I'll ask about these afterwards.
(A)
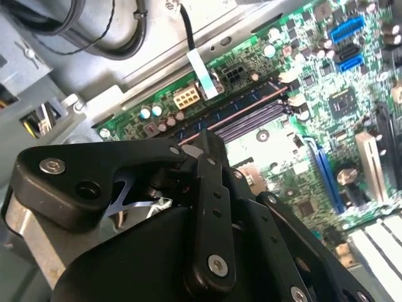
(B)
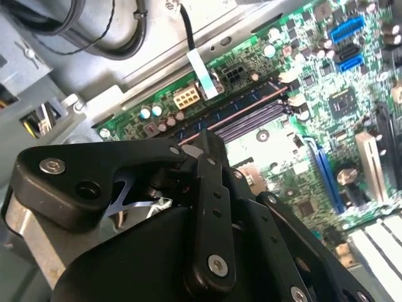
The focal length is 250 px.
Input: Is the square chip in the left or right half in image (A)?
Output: right
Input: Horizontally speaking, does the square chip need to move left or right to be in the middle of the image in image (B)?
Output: left
